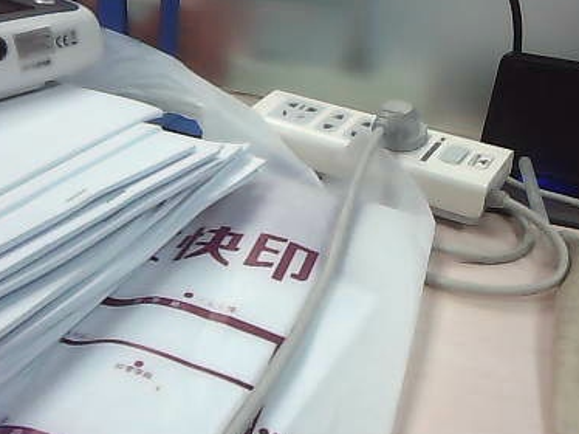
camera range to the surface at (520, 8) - 22.8 inches
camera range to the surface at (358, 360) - 12.9 inches
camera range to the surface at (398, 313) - 14.1 inches
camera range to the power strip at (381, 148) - 19.5 inches
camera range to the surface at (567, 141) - 22.8 inches
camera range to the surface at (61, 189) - 12.4 inches
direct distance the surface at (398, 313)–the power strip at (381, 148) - 6.6 inches
